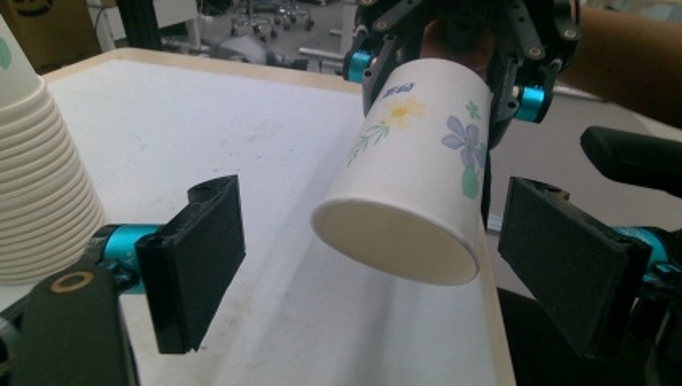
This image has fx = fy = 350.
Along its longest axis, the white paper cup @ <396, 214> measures 9 cm.
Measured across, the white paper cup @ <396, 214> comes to 5 cm.
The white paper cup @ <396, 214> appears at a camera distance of 12 cm.
